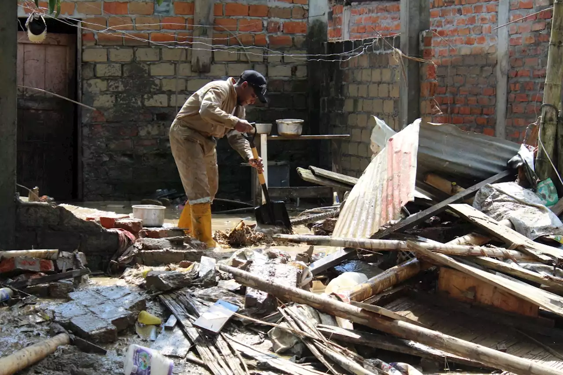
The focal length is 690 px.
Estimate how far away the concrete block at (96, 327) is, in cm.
432.4
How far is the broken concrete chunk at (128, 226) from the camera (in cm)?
626.2
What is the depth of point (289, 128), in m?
9.039
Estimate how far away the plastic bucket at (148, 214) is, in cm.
666.8
